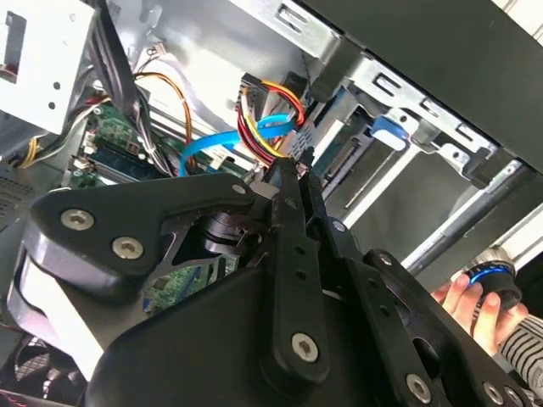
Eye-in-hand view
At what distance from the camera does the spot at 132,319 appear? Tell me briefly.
Approximately 0.067 m.
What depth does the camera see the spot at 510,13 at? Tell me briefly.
0.280 m.
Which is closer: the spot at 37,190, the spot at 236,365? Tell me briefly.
Looks like the spot at 236,365.
